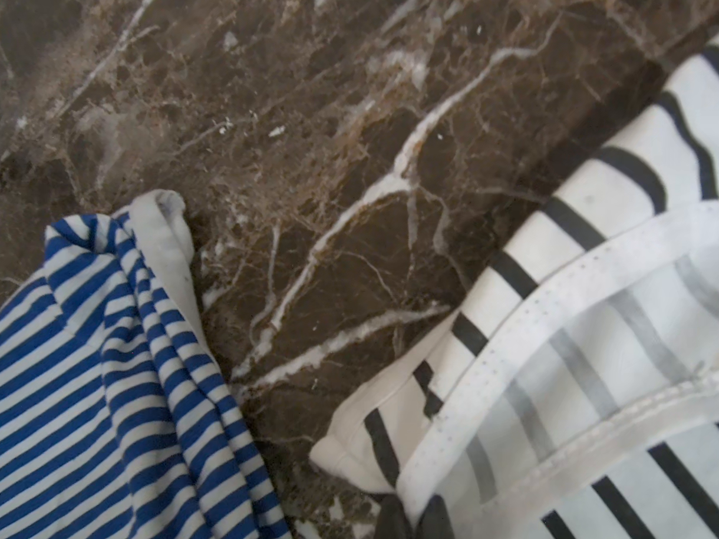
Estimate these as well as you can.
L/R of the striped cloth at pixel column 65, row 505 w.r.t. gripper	left
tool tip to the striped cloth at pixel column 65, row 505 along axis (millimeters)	40
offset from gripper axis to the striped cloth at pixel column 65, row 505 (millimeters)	136 to the left, 51 down
